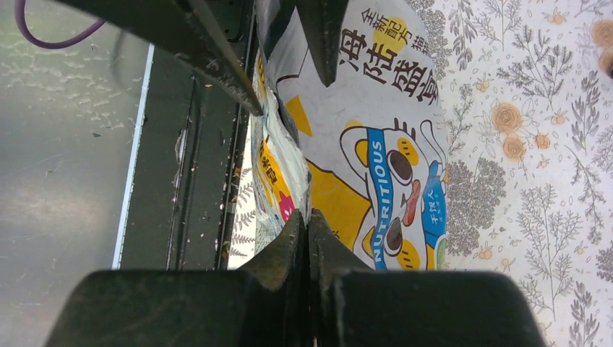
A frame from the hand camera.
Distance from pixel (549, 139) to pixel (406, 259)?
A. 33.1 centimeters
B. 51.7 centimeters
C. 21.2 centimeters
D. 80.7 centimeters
A
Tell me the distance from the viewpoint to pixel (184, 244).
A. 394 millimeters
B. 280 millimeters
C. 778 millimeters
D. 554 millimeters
A
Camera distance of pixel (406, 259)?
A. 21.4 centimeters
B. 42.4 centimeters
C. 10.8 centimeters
A
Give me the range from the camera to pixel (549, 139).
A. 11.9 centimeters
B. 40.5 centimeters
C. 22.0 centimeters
B
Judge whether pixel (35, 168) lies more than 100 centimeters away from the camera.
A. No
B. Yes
A
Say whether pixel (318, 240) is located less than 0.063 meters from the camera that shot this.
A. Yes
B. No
B
